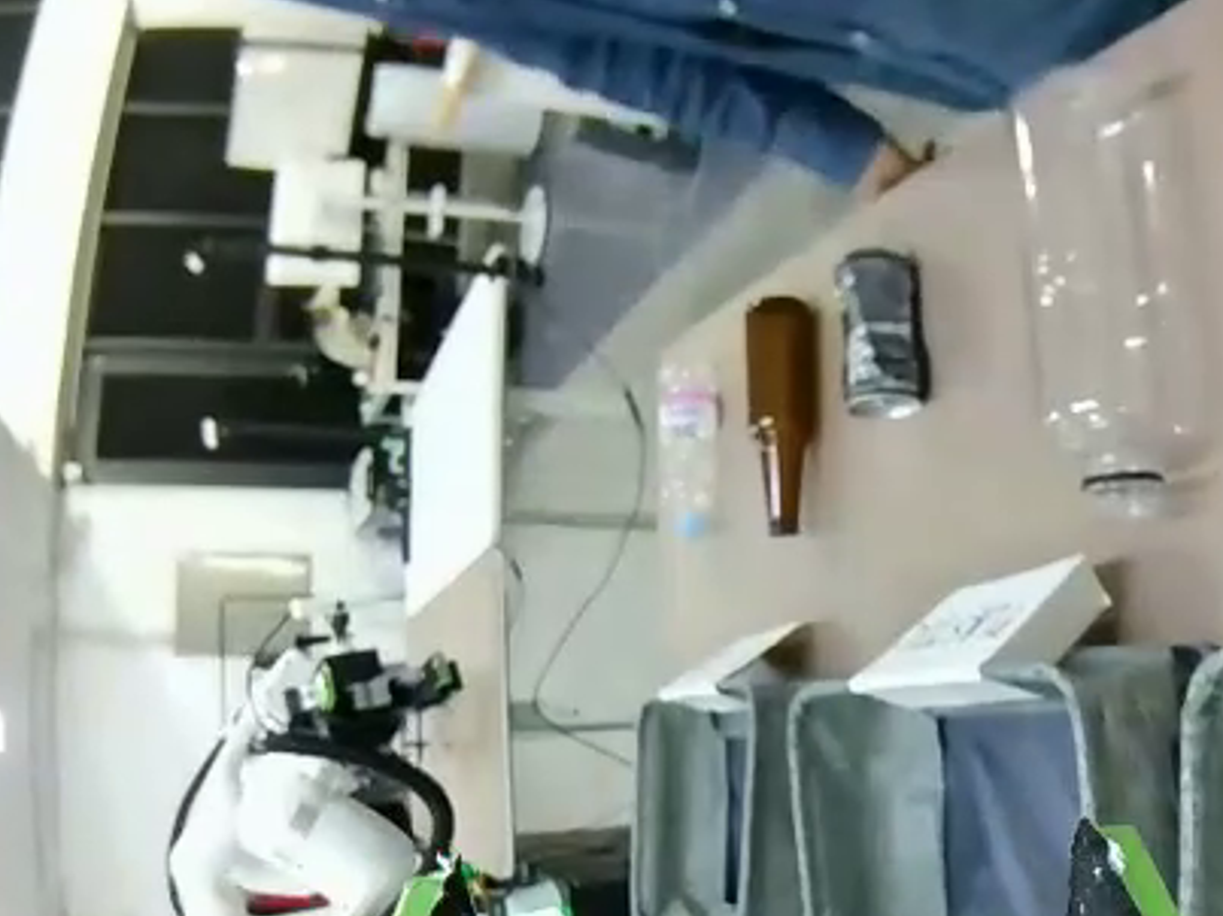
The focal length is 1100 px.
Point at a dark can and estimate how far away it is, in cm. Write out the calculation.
Pixel: (887, 362)
Edges: (877, 249), (890, 418)
Span in pixels = sqrt((890 - 877)^2 + (418 - 249)^2) = 169 px
Actual span ≈ 12.1 cm
Depth = focal length * actual span / span in pixels = 1100 * 12.1 / 169 = 78.8 cm
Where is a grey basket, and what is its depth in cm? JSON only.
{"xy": [866, 756], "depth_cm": 71.1}
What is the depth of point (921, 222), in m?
0.75
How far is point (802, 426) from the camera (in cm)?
87.1
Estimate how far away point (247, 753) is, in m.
0.94
